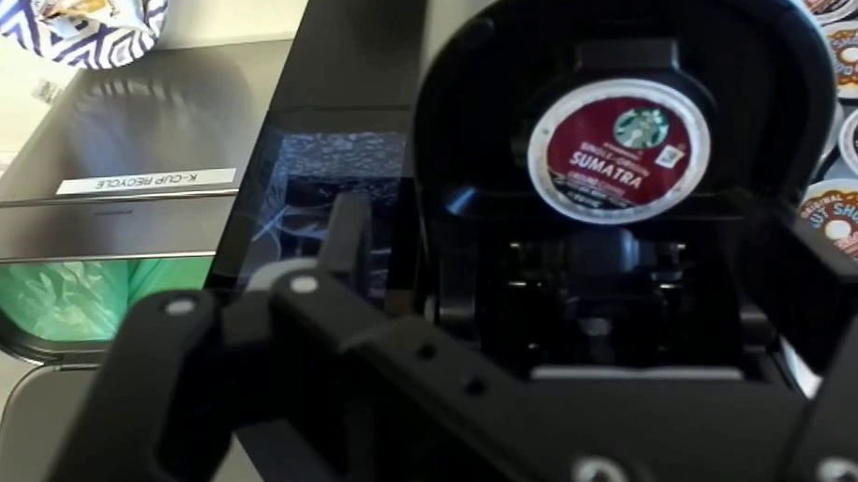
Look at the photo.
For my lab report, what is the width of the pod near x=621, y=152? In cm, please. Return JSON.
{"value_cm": 5.1}
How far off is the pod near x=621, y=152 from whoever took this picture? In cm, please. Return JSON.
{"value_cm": 19.4}
